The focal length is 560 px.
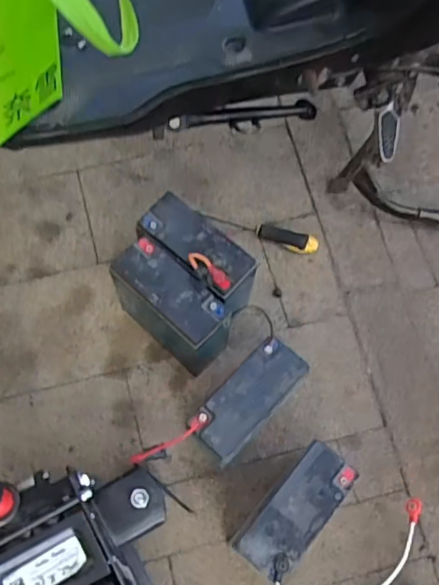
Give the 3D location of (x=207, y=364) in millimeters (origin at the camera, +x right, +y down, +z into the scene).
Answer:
(-20, 119, 916)

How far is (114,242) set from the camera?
95.8 centimetres

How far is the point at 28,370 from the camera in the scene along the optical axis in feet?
2.95

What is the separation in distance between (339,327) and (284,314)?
0.09 m

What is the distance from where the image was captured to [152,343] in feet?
3.03

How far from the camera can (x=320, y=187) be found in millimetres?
1045

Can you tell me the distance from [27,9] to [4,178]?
1.569 feet

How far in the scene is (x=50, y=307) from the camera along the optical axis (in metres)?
0.93

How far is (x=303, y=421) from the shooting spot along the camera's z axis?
0.88 metres

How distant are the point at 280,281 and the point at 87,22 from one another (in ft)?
1.80

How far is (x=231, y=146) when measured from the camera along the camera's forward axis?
1043 mm

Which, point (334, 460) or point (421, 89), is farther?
point (421, 89)

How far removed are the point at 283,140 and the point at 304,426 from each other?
20.52 inches

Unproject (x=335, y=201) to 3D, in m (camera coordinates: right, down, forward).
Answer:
(0.208, -0.162, 1.036)

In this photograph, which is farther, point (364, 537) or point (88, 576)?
point (364, 537)

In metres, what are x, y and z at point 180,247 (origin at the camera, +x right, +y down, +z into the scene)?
(-0.056, -0.064, 0.817)

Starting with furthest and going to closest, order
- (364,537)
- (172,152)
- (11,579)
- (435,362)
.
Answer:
(172,152)
(435,362)
(364,537)
(11,579)

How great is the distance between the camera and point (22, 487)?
72.2 cm

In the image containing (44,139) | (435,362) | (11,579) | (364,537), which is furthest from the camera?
(435,362)

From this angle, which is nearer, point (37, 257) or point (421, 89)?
point (37, 257)

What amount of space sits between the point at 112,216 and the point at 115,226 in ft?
0.09

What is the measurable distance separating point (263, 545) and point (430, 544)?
1.009 ft

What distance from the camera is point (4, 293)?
93.8cm
